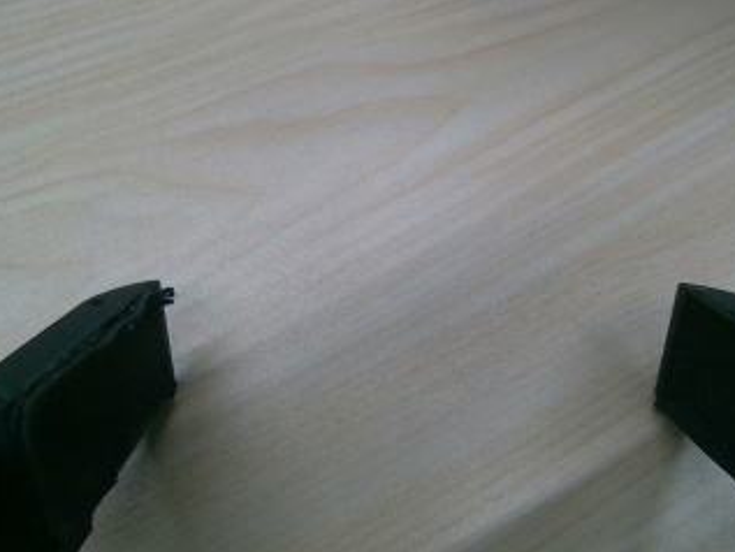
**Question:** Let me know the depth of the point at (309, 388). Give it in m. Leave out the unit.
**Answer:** 0.099

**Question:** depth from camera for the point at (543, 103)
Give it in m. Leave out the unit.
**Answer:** 0.131

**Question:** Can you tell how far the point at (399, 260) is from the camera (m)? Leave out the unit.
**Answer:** 0.111

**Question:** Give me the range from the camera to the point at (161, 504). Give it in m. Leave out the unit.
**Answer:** 0.091

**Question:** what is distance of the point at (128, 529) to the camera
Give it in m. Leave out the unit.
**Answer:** 0.089

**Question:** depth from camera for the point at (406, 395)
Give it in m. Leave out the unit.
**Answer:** 0.098

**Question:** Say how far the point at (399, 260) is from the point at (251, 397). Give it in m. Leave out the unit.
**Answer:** 0.042

